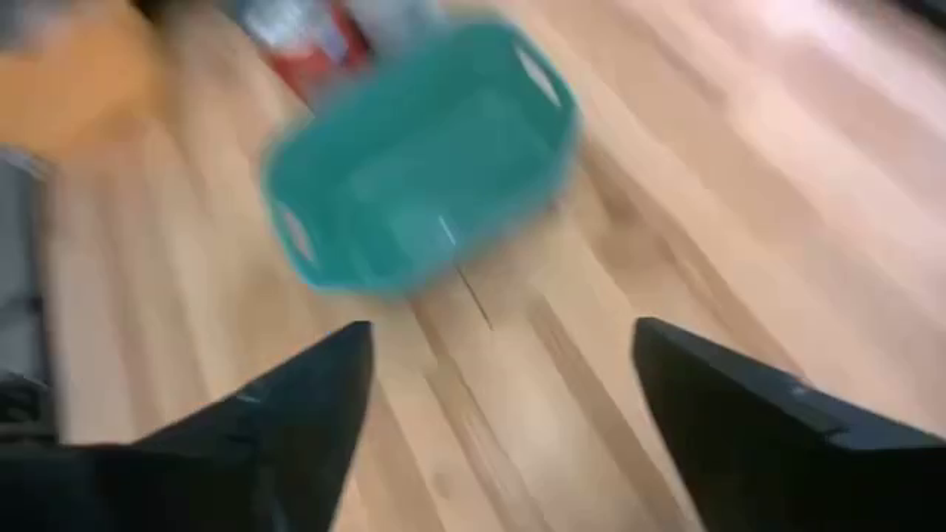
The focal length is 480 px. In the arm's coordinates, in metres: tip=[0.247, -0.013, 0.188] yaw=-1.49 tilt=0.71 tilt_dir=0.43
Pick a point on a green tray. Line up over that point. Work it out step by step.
Green tray: pixel (422, 155)
Where the gripper would land: (582, 388)
Offset right in the picture ≈ -0.109 m
Offset up in the picture ≈ 0.172 m
Picture right, in the arm's axes = (cos(yaw), sin(yaw)) = (cos(-1.49), sin(-1.49)) = (0.081, -0.997)
Picture up, in the arm's axes = (-sin(yaw), cos(yaw)) = (0.997, 0.081)
Move = offset right * picture right + offset up * picture up = -0.109 * (0.081, -0.997) + 0.172 * (0.997, 0.081) = (0.163, 0.123) m
New position = tip + move = (0.247, -0.013) + (0.163, 0.123) = (0.410, 0.110) m
Distance to move = sqrt(0.163^2 + 0.123^2) = 0.204 m
Lined up already (within 0.02 m)? 0.204 >= 0.02, so no
